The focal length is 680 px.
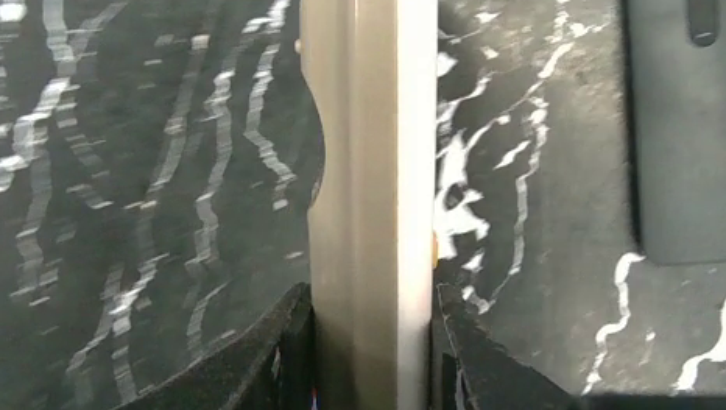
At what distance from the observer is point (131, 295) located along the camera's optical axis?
247 mm

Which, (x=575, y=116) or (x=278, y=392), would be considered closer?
(x=278, y=392)

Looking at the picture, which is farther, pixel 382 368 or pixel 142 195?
pixel 142 195

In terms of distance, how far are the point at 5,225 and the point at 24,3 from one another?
0.079m

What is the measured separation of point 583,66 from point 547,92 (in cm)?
1.3

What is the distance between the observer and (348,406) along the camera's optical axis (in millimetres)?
122

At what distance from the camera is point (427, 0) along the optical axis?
101mm

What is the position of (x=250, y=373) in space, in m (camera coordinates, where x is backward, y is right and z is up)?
(-0.092, -0.015, -0.023)

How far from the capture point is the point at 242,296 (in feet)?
0.782

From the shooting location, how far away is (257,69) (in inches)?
8.80

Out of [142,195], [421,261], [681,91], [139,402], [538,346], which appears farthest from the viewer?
[142,195]

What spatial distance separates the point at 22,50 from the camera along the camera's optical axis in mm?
240

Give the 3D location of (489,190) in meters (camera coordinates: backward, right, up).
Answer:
(-0.214, 0.041, 0.004)

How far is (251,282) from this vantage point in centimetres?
23.7

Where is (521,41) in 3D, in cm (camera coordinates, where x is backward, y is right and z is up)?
(-20.4, 4.8, 5.0)

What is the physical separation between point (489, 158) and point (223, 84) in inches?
3.57

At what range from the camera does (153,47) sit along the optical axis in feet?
0.754

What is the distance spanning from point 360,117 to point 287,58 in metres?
0.122

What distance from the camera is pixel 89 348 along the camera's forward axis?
0.255m

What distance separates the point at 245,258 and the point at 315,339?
11.3 cm

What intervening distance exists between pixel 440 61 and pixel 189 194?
9.6 cm

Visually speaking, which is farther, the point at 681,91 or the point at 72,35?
the point at 72,35

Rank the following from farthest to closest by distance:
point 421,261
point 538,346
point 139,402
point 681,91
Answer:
point 538,346, point 681,91, point 421,261, point 139,402
